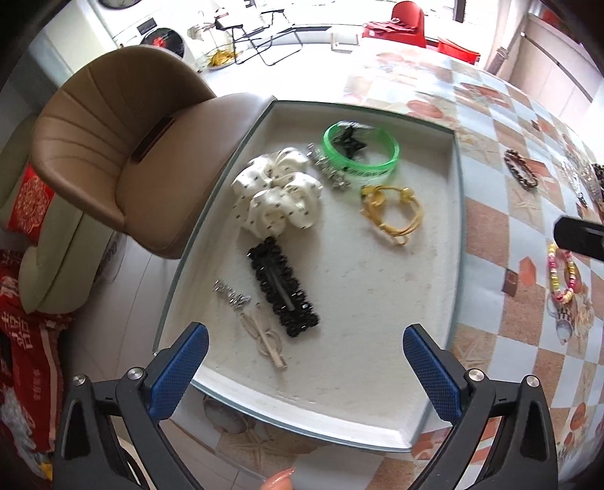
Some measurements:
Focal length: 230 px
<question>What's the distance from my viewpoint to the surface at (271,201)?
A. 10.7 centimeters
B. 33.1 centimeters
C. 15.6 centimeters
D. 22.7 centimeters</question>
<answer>C</answer>
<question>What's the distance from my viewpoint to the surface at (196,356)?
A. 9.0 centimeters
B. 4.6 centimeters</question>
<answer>A</answer>
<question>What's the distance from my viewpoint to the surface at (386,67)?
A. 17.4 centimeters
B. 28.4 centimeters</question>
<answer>B</answer>
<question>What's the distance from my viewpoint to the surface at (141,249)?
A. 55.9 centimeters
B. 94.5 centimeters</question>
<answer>B</answer>
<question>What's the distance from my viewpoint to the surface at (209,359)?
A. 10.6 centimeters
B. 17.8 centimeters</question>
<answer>B</answer>
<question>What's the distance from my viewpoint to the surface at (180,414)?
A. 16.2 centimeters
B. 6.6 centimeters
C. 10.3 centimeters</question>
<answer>A</answer>
